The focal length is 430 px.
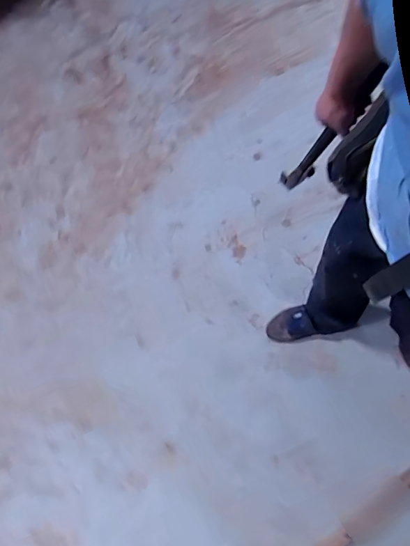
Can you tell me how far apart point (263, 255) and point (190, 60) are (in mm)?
854

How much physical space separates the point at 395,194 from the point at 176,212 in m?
1.063

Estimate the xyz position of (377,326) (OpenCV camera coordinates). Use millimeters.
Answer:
(512, 160, 1275)

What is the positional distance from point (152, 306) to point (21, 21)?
52.40 inches

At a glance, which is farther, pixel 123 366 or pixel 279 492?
pixel 123 366

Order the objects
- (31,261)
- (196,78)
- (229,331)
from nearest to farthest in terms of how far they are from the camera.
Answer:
1. (229,331)
2. (31,261)
3. (196,78)

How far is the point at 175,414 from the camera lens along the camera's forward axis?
4.311 ft

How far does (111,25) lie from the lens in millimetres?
1755

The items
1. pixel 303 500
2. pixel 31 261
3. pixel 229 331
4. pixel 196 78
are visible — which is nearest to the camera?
pixel 303 500

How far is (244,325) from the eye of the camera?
4.413 ft

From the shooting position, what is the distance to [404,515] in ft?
3.773

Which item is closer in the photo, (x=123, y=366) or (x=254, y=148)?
(x=123, y=366)

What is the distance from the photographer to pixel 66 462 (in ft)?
4.301

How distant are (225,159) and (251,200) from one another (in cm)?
18.1

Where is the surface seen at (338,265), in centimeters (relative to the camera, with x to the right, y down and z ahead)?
(23.2, -1.3, 74.6)

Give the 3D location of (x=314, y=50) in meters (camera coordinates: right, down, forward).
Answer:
(0.406, -0.829, 1.599)

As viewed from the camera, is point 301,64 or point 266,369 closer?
point 266,369

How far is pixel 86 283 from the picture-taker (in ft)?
4.635

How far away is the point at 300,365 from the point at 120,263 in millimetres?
652

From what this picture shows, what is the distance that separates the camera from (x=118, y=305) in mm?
1373

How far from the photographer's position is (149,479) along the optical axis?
50.44 inches

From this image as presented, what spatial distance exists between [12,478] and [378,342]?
3.813ft

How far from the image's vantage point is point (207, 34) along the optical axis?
170.2 cm
